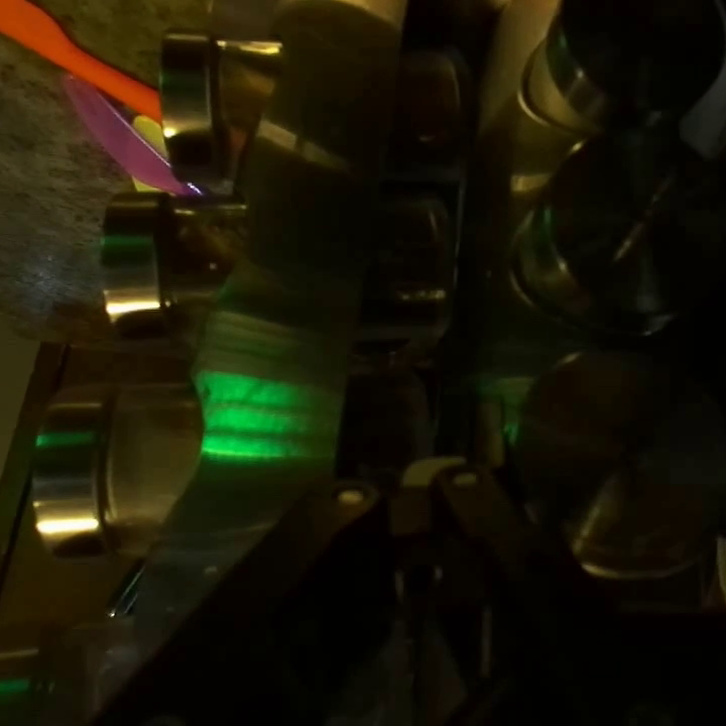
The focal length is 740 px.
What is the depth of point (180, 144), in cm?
21.9
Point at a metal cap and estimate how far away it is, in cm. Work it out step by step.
Location: (68, 467)
Edge pixels: (32, 467), (103, 472)
Size in pixels = √((103 - 32)² + (472 - 467)²) = 71 px
Real size ≈ 1.7 cm
Distance from the camera = focal length × real size / size in pixels = 740 × 1.7 / 71 = 17.7 cm
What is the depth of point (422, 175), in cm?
22.2
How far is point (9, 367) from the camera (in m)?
0.613
